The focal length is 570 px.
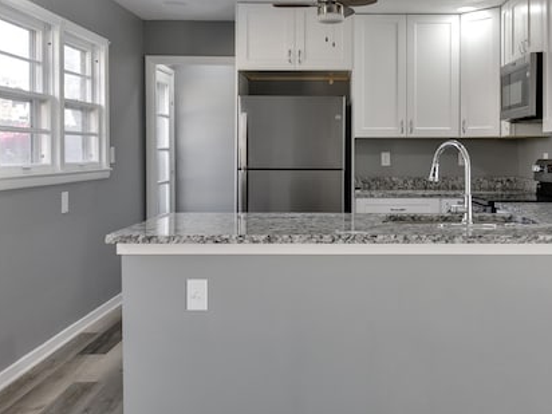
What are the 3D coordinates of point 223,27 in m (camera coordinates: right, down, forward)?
(-0.44, -1.51, 4.74)

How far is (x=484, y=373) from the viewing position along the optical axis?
2.14m

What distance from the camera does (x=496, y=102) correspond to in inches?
165

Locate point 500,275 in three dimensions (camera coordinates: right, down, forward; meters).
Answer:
(0.85, 0.26, 2.10)

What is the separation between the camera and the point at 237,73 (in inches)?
168

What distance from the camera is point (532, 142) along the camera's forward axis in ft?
14.4

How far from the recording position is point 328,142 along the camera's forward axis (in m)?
4.17

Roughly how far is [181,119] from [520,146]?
3.57m

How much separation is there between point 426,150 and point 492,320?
9.31ft

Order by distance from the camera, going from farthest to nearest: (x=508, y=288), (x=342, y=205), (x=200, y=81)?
(x=200, y=81) → (x=342, y=205) → (x=508, y=288)

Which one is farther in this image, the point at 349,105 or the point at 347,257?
the point at 349,105

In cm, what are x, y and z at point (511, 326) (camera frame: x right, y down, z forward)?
(89, 45, 212)

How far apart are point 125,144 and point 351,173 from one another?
179cm

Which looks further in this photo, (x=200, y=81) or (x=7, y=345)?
(x=200, y=81)

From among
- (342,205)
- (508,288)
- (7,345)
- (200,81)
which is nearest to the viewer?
(508,288)

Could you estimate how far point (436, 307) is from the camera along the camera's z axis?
2139 millimetres

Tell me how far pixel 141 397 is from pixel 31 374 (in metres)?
1.23

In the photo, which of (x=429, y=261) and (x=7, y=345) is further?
(x=7, y=345)

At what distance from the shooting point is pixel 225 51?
15.6 feet

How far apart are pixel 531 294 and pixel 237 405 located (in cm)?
119

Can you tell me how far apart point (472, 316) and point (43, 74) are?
268 cm

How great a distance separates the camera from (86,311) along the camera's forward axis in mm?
3970

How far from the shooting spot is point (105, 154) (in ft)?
13.5
